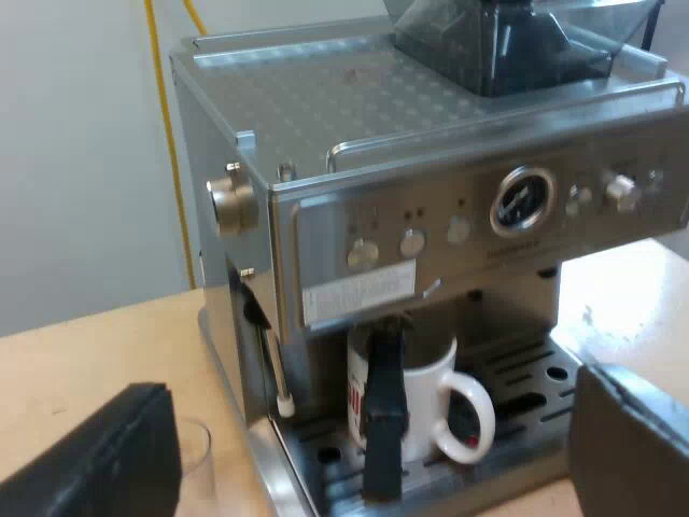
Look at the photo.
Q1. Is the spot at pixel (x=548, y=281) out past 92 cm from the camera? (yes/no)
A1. No

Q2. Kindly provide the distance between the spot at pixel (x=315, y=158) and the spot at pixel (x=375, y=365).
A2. 13.1 cm

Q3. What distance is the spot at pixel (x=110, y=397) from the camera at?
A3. 63.8 cm

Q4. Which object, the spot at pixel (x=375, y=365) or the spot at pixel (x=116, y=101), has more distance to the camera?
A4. The spot at pixel (x=116, y=101)

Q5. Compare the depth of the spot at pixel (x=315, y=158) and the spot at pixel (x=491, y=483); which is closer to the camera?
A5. The spot at pixel (x=315, y=158)

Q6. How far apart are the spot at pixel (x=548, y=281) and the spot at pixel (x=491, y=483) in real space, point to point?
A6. 19.7 cm

